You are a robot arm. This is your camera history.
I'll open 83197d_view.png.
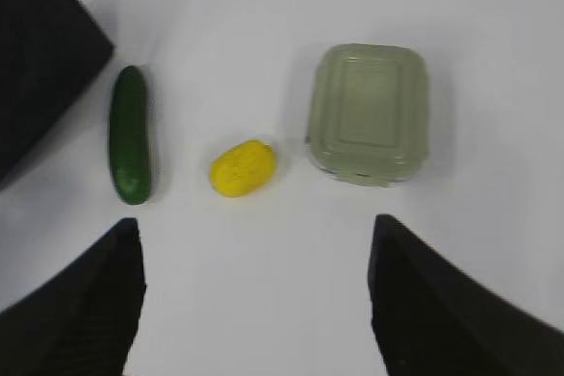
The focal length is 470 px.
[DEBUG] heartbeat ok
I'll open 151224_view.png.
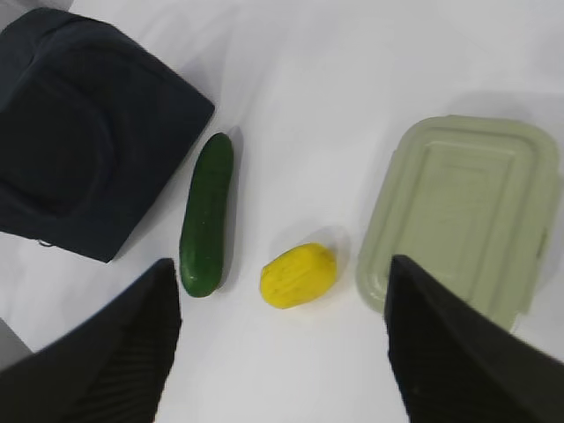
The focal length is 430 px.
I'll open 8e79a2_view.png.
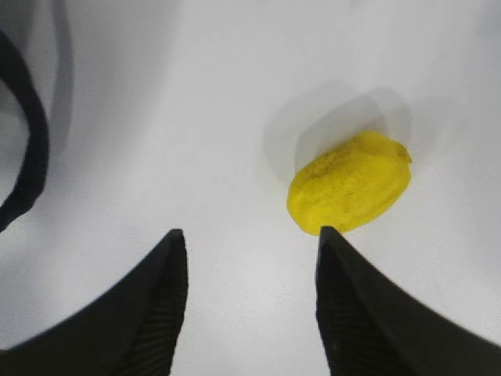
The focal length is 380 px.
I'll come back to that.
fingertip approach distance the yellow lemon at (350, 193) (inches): 3.1
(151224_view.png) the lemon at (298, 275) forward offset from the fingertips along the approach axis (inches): 7.3
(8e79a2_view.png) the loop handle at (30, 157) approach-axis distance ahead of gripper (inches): 6.2
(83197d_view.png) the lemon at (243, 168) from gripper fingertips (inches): 12.7
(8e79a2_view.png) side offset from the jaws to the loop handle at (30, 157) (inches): left by 5.9
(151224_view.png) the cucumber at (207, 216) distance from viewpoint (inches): 17.0
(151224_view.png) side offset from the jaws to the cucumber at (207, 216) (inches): left by 2.6
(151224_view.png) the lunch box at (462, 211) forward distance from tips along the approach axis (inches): 5.3
